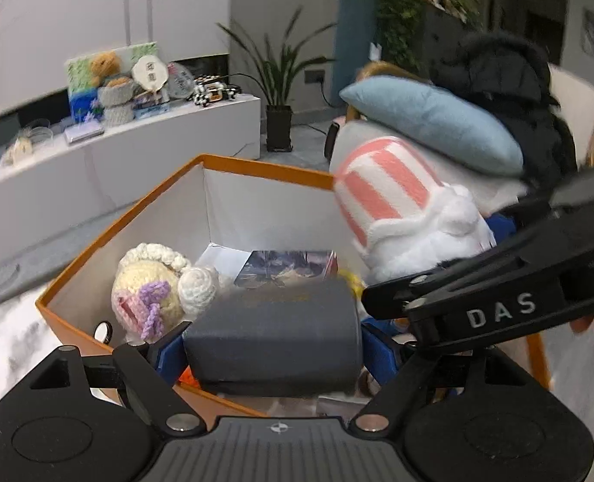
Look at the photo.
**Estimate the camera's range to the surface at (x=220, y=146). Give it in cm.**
133

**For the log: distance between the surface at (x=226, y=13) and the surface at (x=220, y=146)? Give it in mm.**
671

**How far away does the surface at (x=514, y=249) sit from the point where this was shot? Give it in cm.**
9

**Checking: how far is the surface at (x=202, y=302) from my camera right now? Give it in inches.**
8

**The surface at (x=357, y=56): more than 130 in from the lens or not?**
No

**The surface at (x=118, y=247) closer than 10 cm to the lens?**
No

